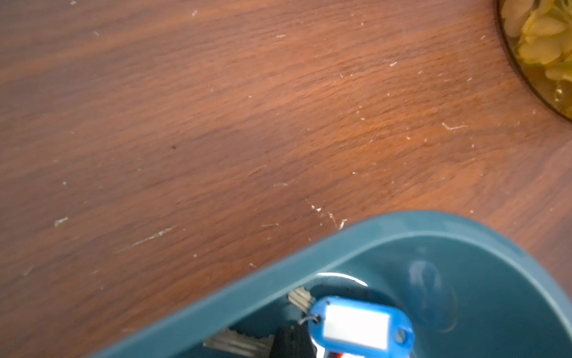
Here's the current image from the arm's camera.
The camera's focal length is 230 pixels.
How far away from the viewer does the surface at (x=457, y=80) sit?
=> 15.9 cm.
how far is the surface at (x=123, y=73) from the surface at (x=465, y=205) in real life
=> Around 19.6 cm, point to point.
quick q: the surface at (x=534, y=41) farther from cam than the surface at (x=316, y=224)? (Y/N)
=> Y
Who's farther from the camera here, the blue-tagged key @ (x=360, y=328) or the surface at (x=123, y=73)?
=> The surface at (x=123, y=73) is more distant.
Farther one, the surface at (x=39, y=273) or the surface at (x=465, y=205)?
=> I'd go with the surface at (x=465, y=205).
